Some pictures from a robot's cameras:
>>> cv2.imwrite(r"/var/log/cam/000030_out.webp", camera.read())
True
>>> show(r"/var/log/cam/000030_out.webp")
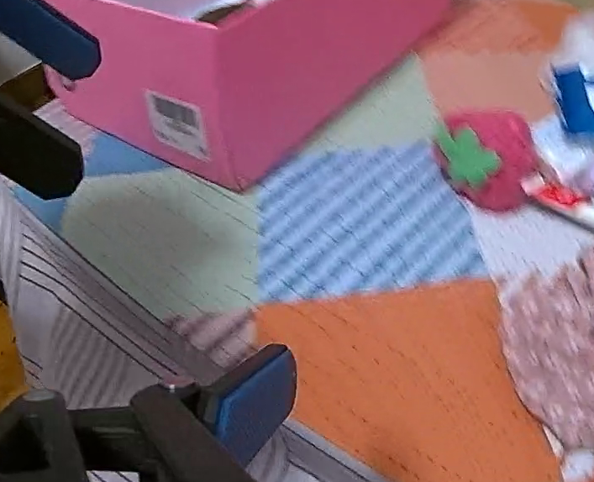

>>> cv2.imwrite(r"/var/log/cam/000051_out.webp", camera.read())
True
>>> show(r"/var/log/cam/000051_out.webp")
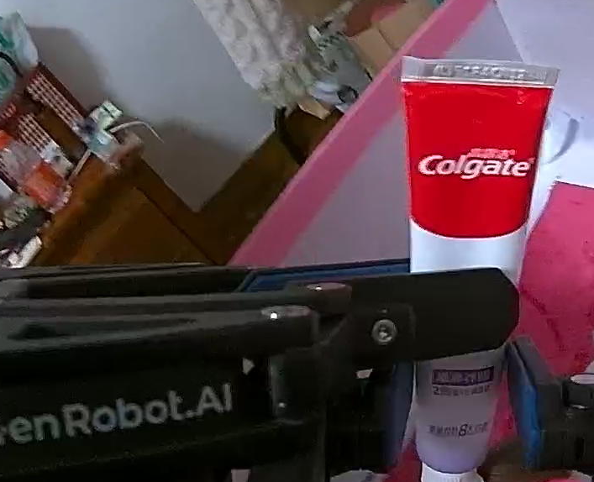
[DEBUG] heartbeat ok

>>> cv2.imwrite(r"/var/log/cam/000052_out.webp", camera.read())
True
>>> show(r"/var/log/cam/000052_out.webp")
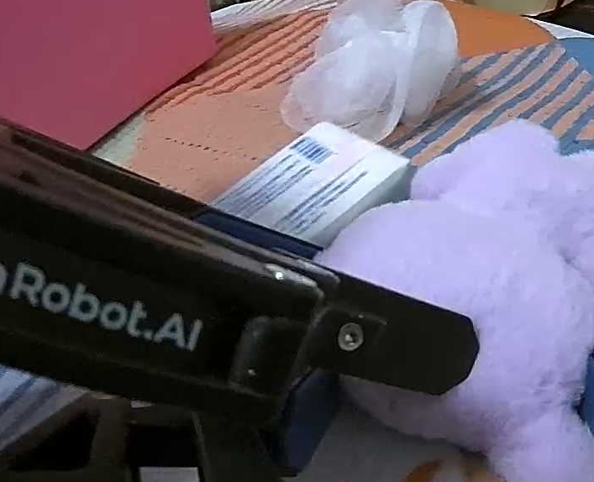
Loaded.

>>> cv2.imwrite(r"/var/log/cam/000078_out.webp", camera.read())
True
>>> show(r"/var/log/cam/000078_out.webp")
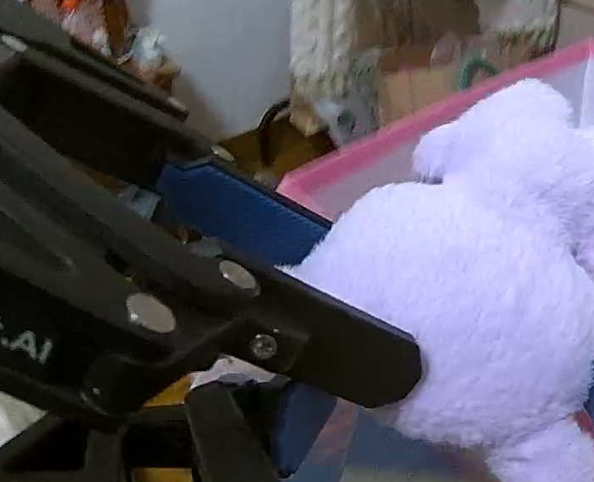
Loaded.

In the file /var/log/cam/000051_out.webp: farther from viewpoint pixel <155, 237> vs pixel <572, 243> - pixel <155, 237>
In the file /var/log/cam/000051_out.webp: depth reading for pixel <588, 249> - 24.5 cm
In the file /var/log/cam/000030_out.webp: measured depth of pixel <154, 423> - 8.6 cm
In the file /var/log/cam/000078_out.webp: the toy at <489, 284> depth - 12.6 cm
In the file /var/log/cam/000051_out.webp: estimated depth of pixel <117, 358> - 7.0 cm
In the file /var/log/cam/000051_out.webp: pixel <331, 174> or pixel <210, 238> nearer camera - pixel <331, 174>
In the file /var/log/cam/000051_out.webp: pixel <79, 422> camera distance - 6.9 cm
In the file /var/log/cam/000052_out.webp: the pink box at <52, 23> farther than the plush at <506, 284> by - 15.3 cm
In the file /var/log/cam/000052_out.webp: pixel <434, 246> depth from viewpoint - 13.9 cm
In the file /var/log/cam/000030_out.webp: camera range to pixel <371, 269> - 33.0 cm
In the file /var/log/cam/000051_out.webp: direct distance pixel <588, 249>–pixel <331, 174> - 11.7 cm
